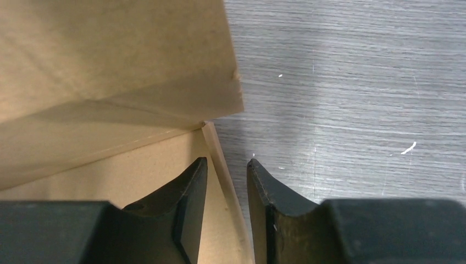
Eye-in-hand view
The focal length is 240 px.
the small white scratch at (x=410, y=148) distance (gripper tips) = 5 in
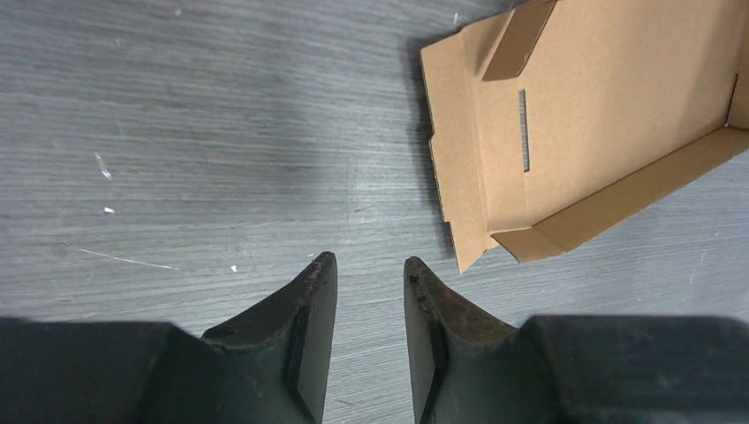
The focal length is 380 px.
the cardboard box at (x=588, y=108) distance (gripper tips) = 7 in
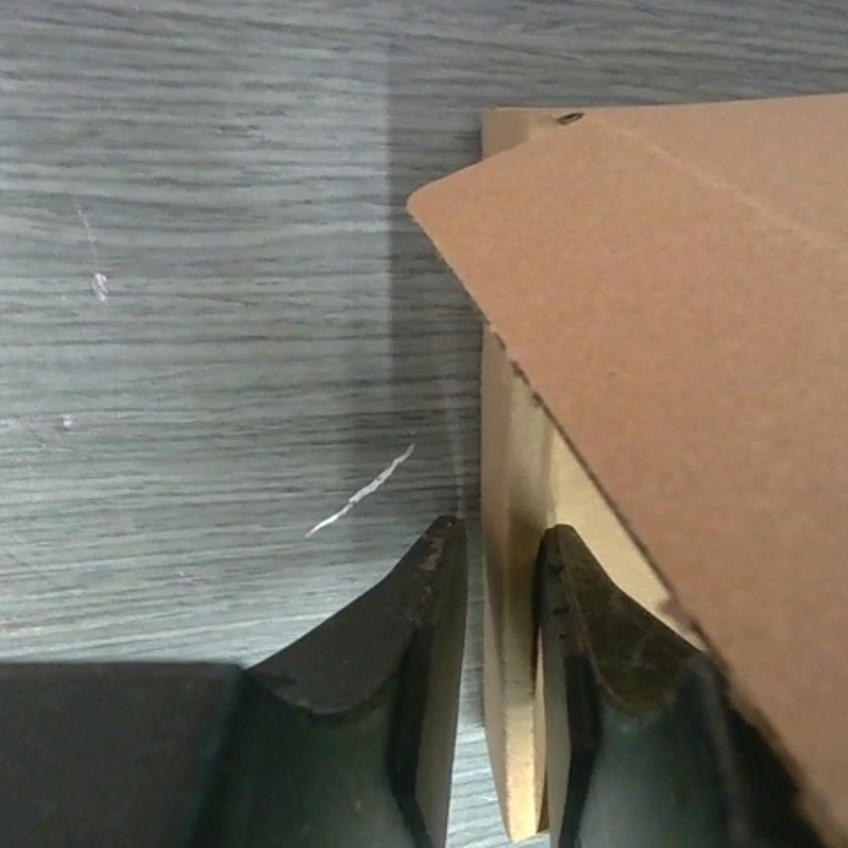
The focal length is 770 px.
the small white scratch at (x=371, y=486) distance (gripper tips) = 1 in
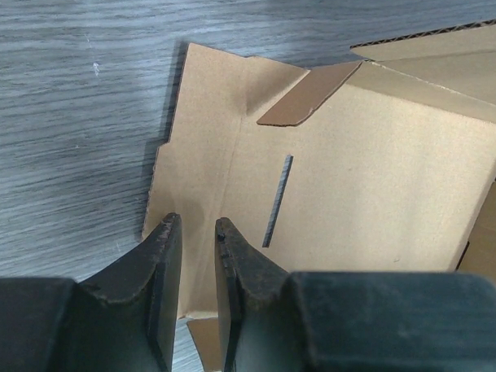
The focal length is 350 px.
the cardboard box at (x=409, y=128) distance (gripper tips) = 5 in
